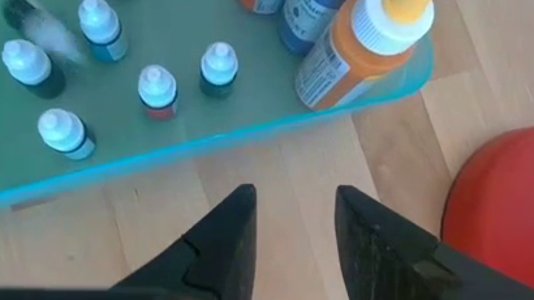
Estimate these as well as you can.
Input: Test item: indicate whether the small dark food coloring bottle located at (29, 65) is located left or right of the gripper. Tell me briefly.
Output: Easy: left.
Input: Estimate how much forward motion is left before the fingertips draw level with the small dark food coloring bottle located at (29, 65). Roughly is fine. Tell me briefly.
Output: Estimated 89 millimeters.
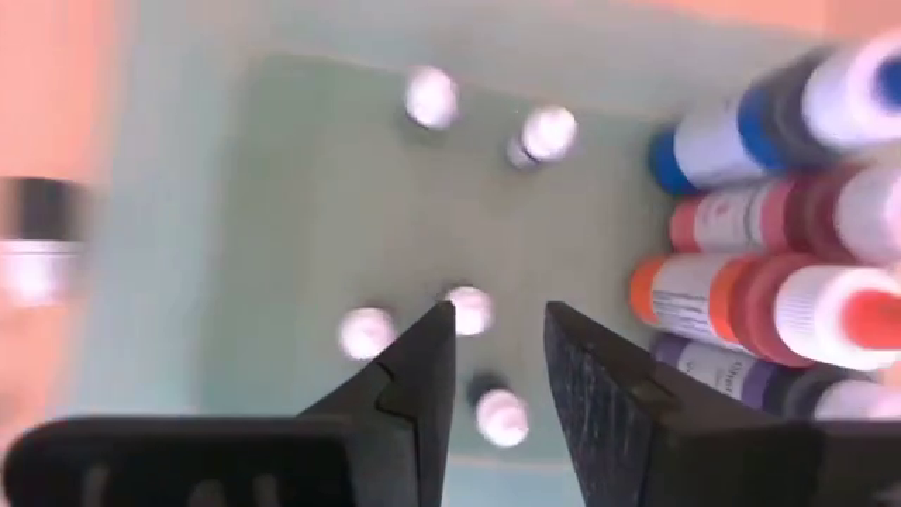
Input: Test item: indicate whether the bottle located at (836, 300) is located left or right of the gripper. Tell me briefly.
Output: Easy: right.
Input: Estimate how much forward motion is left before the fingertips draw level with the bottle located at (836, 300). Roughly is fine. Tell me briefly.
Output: Estimated 11 millimeters.
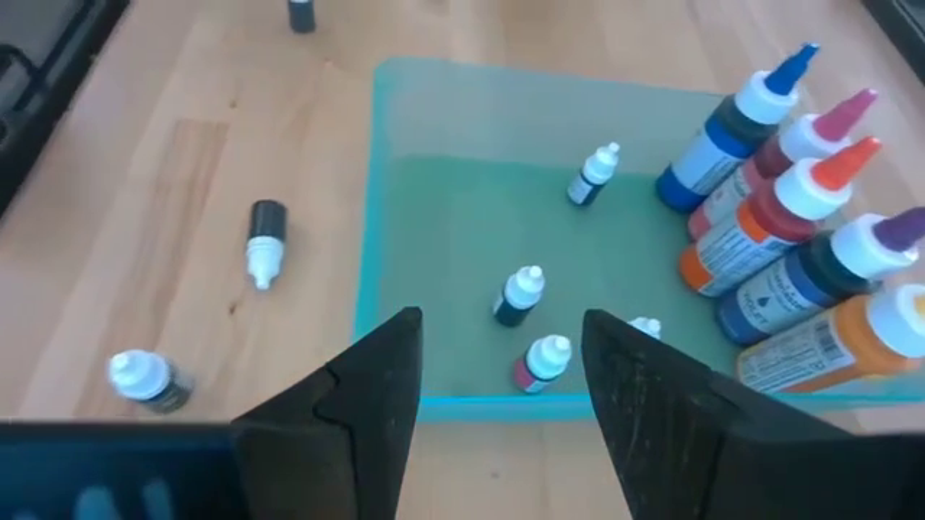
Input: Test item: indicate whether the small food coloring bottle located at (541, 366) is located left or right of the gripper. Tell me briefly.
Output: Easy: right.
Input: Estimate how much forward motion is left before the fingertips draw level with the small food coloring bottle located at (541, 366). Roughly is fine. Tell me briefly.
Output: Estimated 86 millimeters.
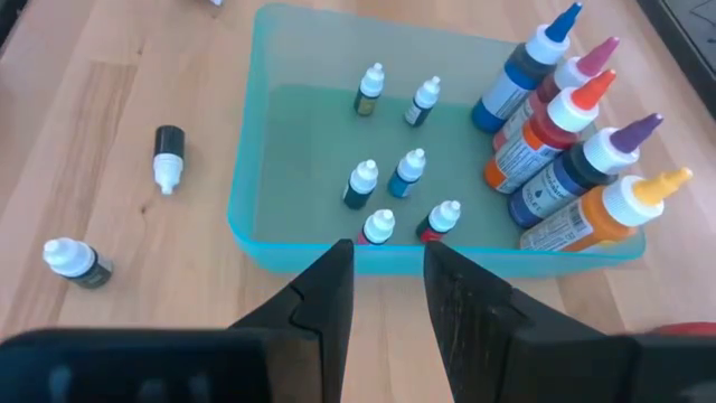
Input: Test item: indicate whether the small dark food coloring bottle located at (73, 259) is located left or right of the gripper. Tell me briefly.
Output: Easy: left.
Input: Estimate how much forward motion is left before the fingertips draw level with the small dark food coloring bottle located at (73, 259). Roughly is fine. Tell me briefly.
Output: Estimated 64 millimeters.
